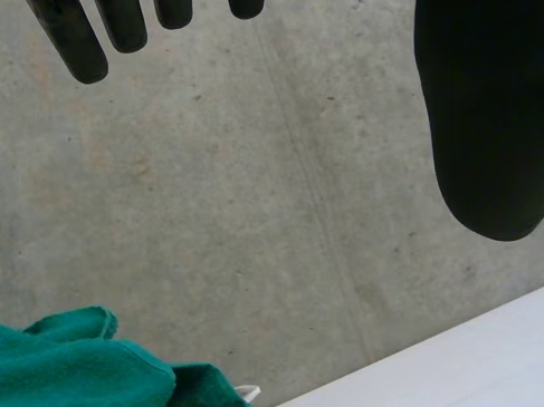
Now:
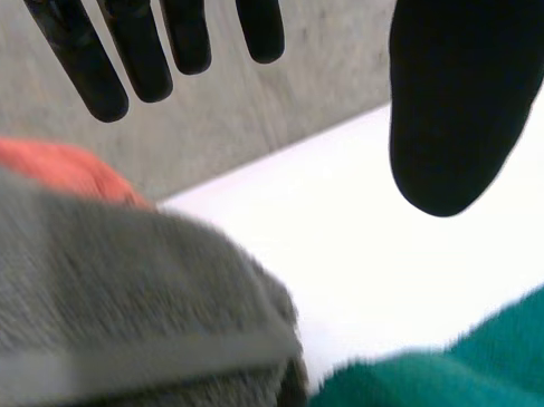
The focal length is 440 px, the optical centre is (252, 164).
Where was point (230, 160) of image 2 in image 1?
[330, 370]
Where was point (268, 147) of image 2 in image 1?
[365, 358]
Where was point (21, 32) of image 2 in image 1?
[161, 259]
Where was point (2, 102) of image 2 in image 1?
[139, 317]
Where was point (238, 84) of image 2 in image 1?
[337, 298]
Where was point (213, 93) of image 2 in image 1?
[315, 307]
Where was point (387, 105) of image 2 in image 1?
[479, 316]
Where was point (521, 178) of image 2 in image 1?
out of view
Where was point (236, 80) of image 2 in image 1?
[335, 295]
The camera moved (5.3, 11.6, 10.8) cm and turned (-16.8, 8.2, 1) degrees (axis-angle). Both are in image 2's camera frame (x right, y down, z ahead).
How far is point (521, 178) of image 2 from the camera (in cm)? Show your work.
Same point in image 1: out of view, so can't triangulate
Estimated depth ≈ 34.5 cm
